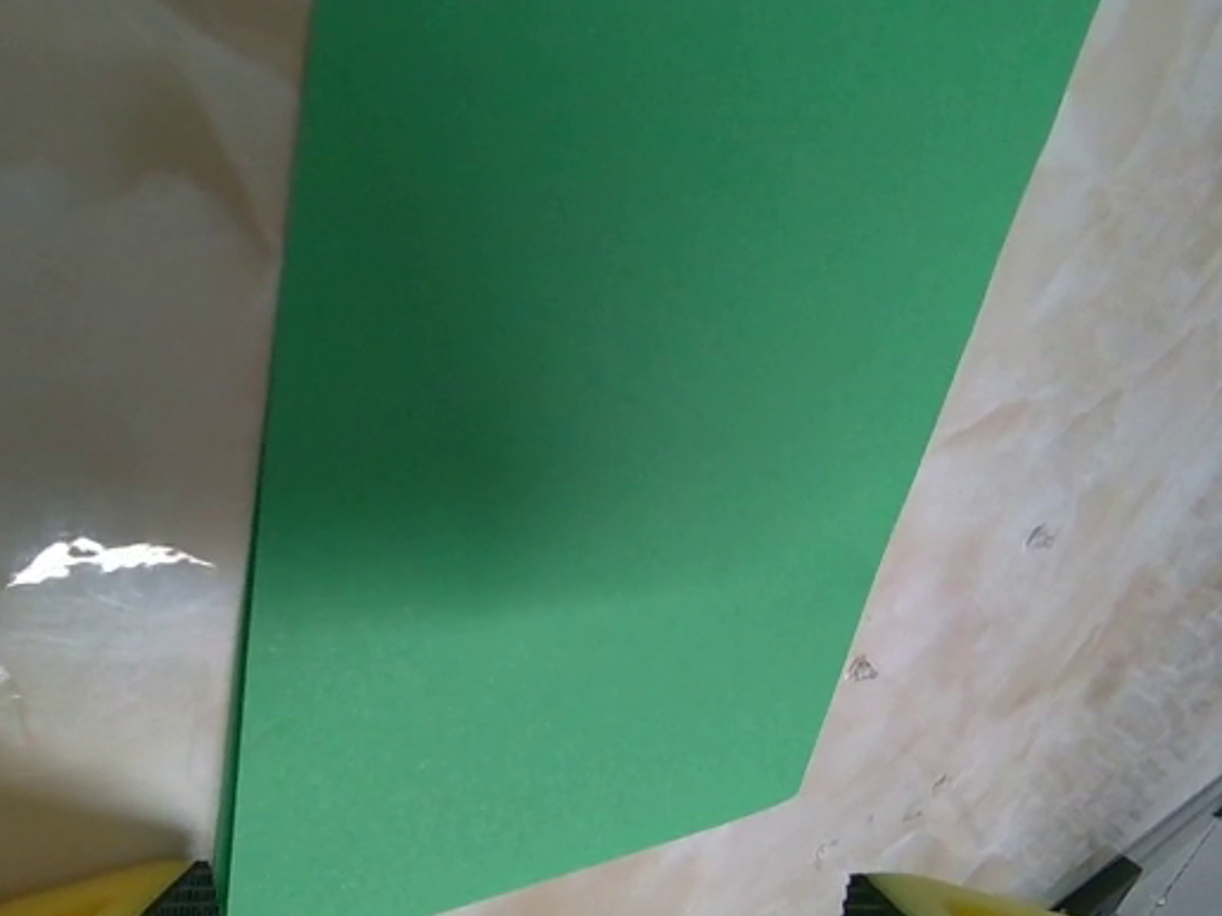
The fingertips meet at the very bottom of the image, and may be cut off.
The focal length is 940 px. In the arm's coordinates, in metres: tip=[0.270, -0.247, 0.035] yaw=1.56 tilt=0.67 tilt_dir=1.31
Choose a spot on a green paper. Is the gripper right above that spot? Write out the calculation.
Green paper: at (641, 257)
Spot straight below the gripper: (417, 784)
Gap right in the image ≈ 0.028 m
Gap up in the image ≈ 0.055 m
Image right, in the arm's axes = (cos(yaw), sin(yaw)) = (cos(1.56), sin(1.56)) = (0.011, 1.000)
Image up, in the arm's axes = (-sin(yaw), cos(yaw)) = (-1.000, 0.011)
Move = gap right * image right + gap up * image up = 0.028 * (0.011, 1.000) + 0.055 * (-1.000, 0.011) = (-0.055, 0.029) m
Target = tip + move = (0.270, -0.247) + (-0.055, 0.029) = (0.215, -0.218) m
Distance to move = sqrt((-0.055)^2 + 0.029^2) = 0.062 m
Lined up (within 0.02 m)? 0.062 >= 0.02, so no
